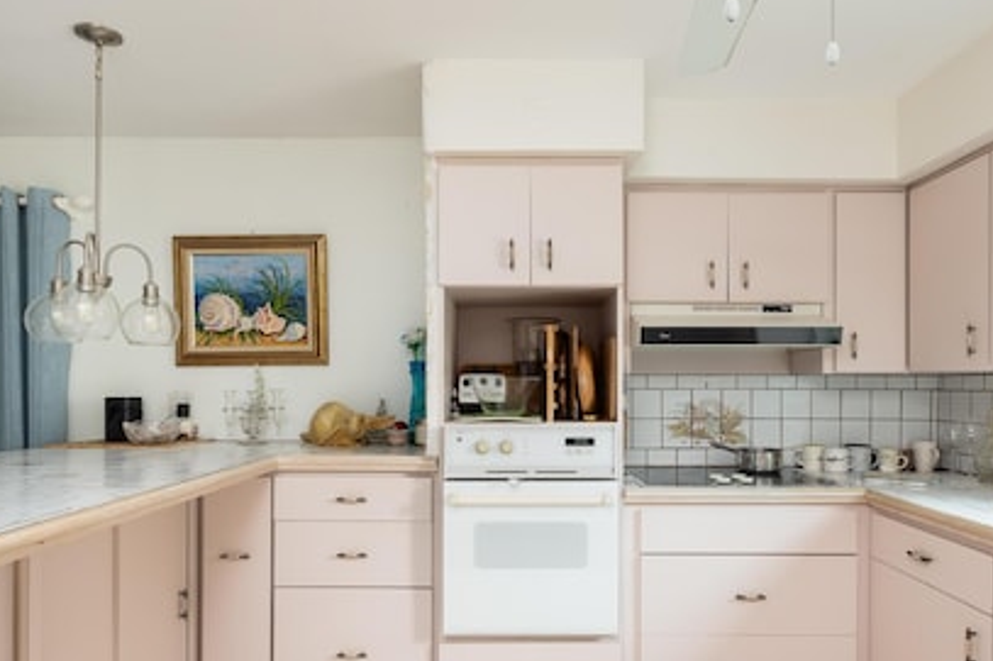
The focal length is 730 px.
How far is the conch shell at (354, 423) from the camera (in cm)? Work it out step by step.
Opposite edges: (308, 422), (397, 426)
Real size ≈ 35.6 cm
Apparent size = sqrt((397 - 308)^2 + (426 - 422)^2) = 89 px
Depth = focal length * real size / apparent size = 730 * 35.6 / 89 = 292.0 cm
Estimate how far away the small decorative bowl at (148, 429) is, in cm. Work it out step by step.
Opposite edges: (123, 434), (181, 429)
Real size ≈ 23.1 cm
Apparent size = sqrt((181 - 123)^2 + (434 - 429)^2) = 58 px
Depth = focal length * real size / apparent size = 730 * 23.1 / 58 = 290.7 cm
